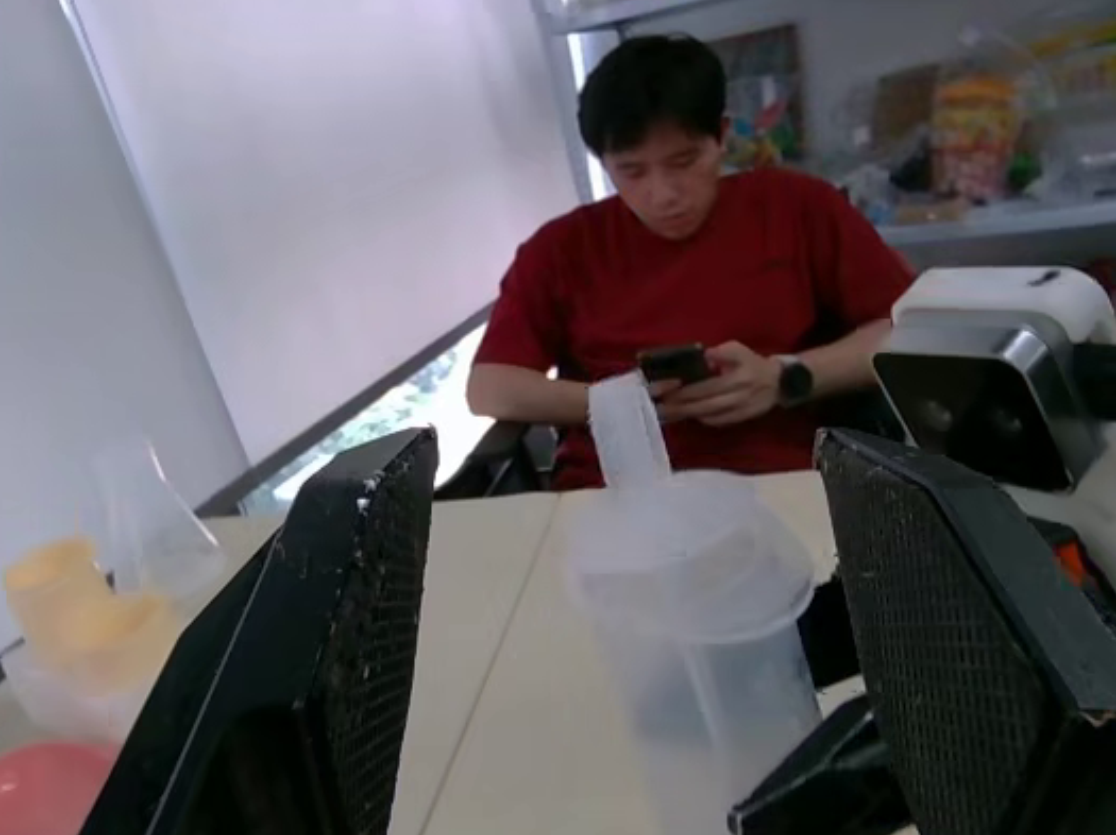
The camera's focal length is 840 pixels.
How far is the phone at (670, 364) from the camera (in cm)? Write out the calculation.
Actual size ≈ 7.8 cm
Opposite edges: (638, 364), (708, 364)
Size in the image = 708 - 638 = 70 px
Depth = focal length × actual size / size in the image = 840 × 7.8 / 70 = 93.6 cm
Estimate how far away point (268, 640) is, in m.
0.064
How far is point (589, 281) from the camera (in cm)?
118.2
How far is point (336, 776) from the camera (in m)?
0.065
